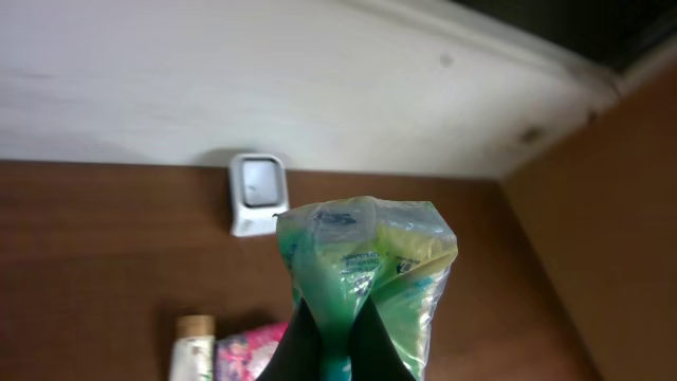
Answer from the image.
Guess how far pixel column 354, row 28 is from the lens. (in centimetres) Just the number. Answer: 45.3
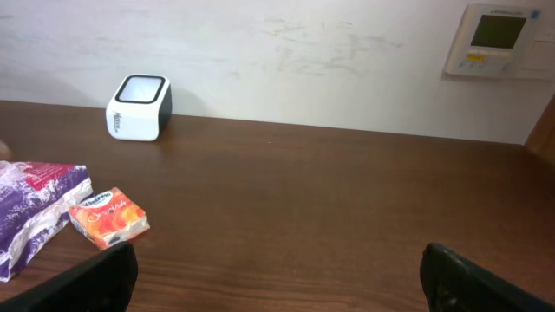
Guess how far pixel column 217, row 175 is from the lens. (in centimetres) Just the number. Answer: 43.1
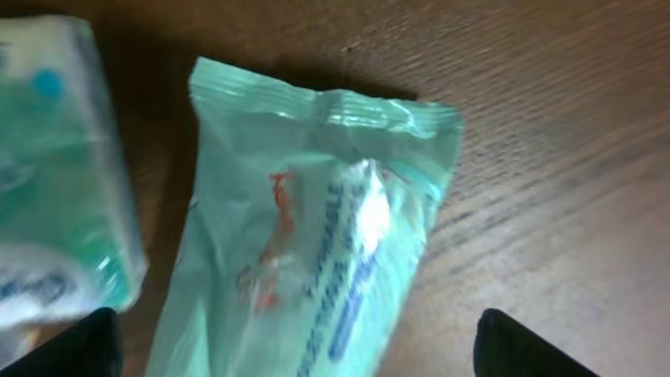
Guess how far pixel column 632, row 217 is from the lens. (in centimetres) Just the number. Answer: 20.0
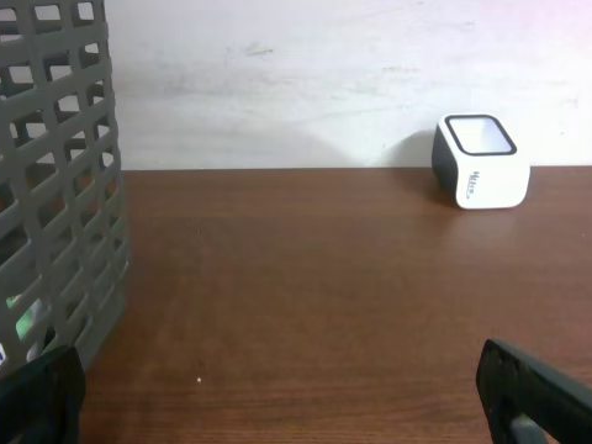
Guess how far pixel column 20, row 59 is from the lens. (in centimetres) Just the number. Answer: 17.5
